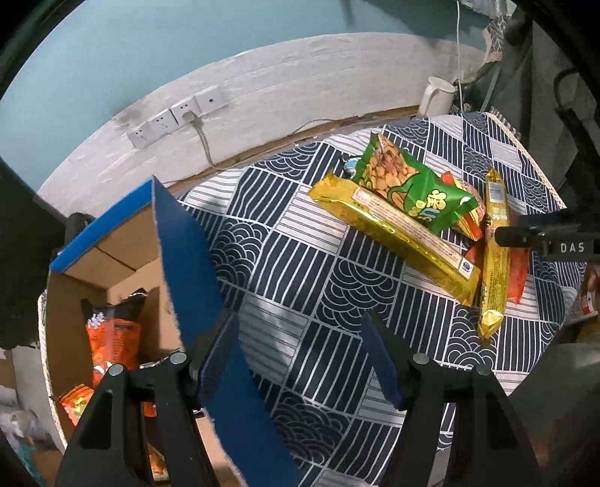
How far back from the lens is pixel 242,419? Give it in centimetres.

12.5cm

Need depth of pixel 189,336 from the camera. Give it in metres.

0.122m

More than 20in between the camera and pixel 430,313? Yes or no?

no

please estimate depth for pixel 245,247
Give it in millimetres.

248mm

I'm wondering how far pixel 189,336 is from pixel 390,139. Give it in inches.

13.5in

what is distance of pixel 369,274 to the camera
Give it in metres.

0.232m

